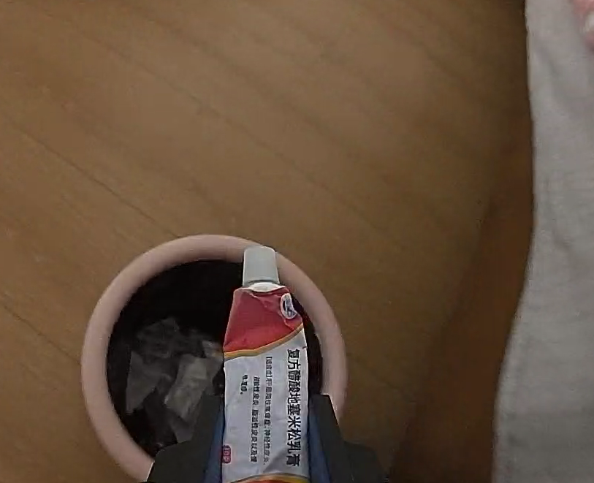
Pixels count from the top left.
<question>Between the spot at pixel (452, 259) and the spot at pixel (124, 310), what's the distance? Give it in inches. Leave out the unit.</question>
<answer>21.7</answer>
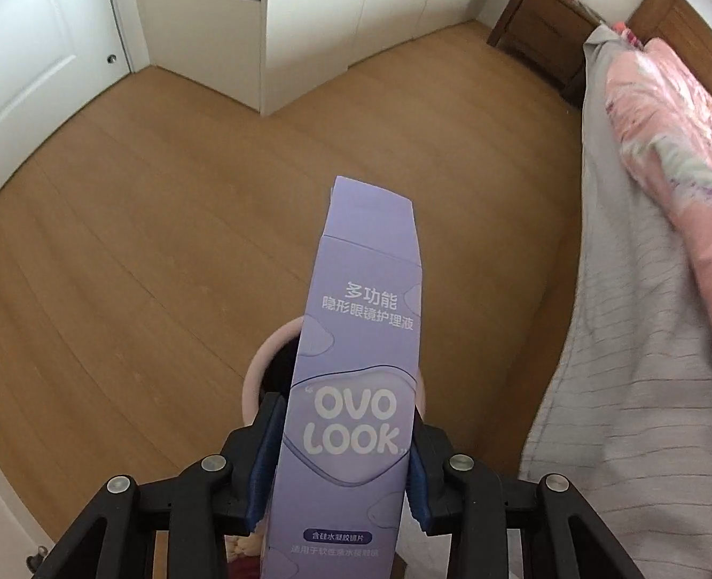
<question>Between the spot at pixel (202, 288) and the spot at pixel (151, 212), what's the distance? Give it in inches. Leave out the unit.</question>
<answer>8.2</answer>
